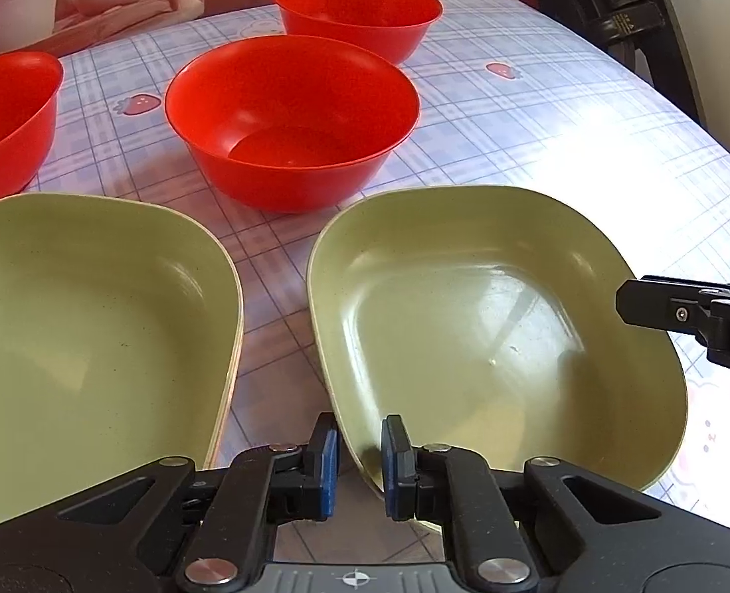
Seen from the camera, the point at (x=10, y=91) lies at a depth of 21.1 centimetres.
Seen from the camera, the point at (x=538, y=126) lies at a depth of 30.2 centimetres.
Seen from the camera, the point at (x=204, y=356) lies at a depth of 16.1 centimetres.
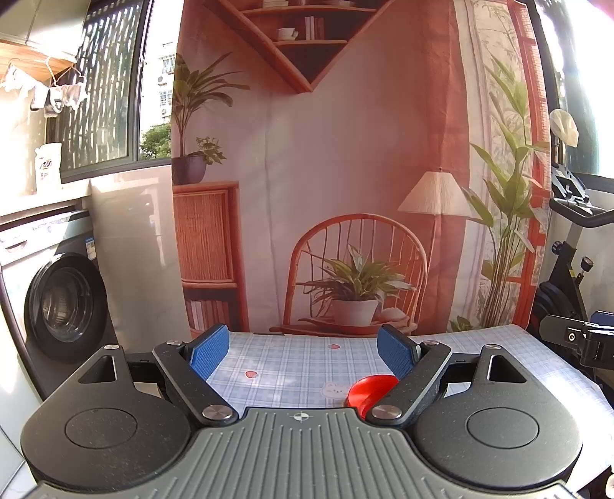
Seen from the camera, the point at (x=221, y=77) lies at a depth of 61.9 centimetres.
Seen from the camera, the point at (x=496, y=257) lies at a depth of 74.0 centimetres.
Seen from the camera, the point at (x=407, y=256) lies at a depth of 75.4 centimetres.
